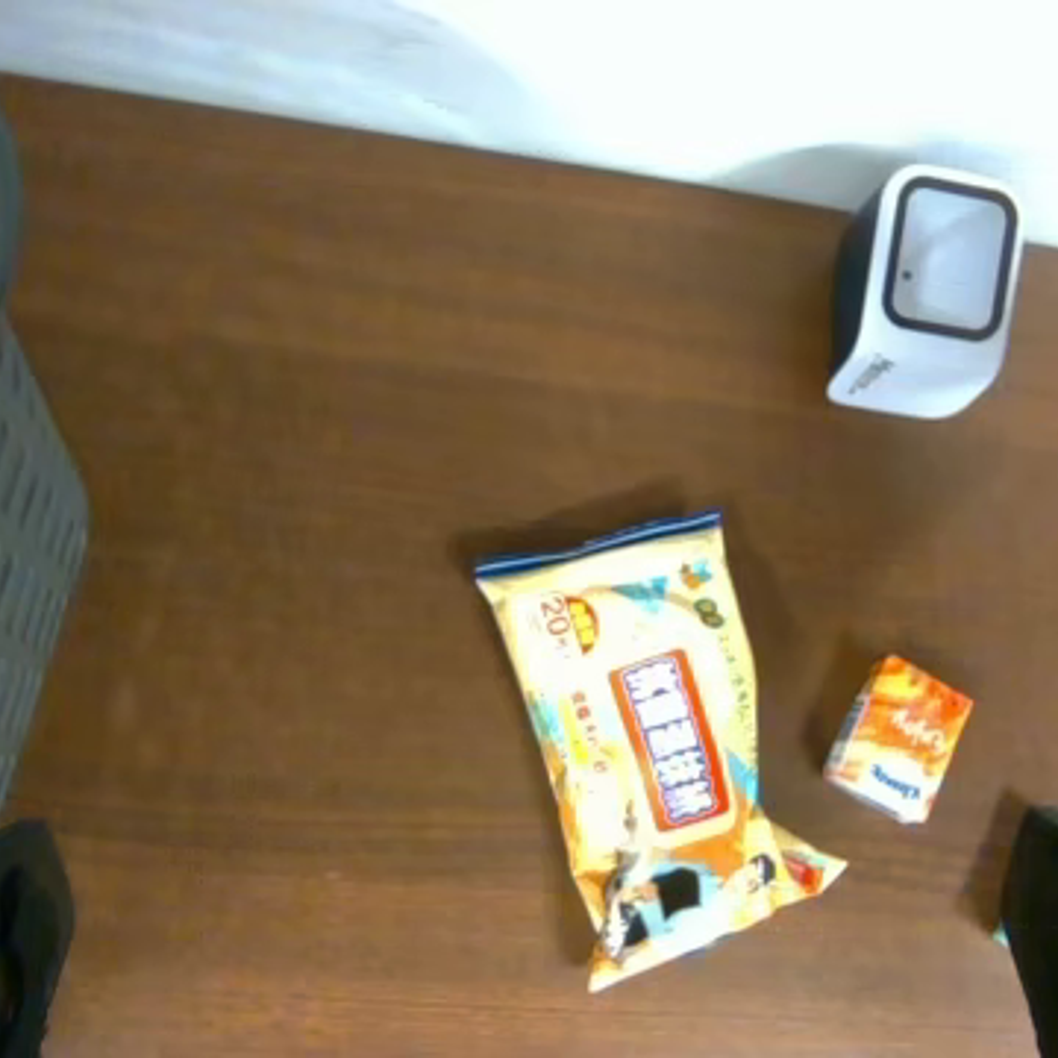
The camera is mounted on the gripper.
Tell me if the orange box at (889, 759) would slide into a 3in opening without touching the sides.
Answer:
yes
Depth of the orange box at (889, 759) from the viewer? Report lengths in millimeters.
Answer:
513mm
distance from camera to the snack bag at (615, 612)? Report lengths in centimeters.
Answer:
49.8cm
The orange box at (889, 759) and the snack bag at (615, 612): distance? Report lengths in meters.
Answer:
0.170m
